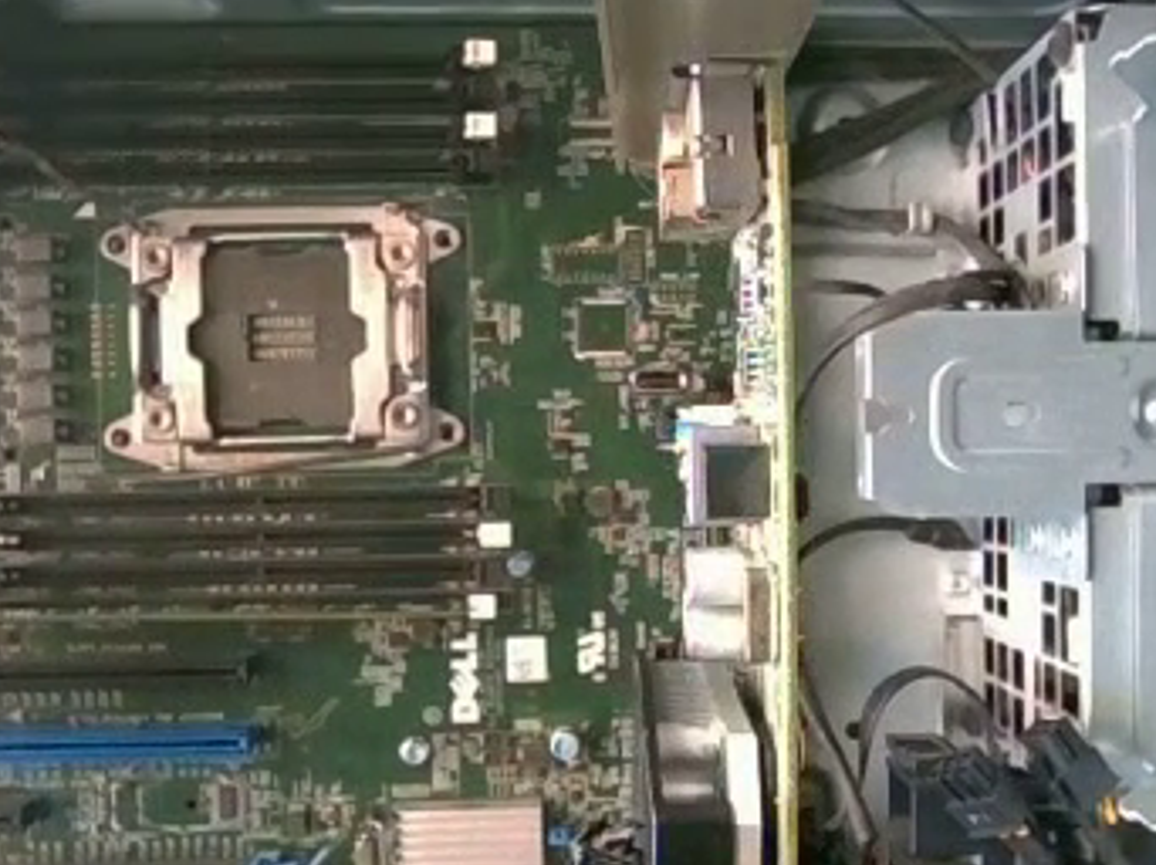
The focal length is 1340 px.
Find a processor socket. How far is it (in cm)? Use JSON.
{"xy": [275, 319], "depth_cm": 38.2}
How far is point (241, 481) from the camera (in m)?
0.382
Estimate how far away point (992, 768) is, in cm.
30.7
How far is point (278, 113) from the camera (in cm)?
38.2
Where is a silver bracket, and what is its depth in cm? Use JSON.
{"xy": [998, 413], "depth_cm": 31.3}
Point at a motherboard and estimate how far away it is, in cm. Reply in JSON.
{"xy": [245, 386], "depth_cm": 38.1}
